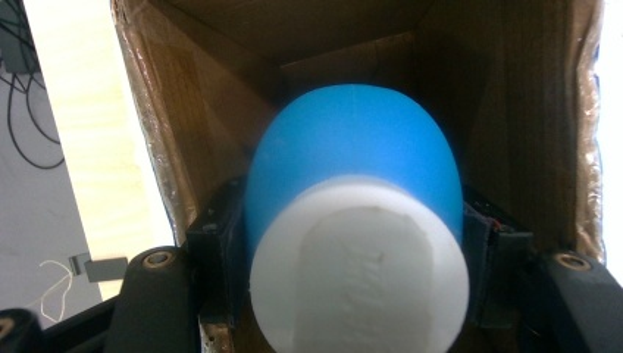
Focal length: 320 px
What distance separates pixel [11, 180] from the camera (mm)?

1068

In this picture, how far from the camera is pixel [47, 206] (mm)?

1068

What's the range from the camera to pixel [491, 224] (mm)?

74

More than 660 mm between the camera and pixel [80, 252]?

yes

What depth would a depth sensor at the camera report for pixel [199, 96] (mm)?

82

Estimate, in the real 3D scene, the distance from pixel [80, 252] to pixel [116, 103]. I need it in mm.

1072

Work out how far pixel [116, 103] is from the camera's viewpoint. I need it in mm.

273

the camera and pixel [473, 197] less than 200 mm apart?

yes

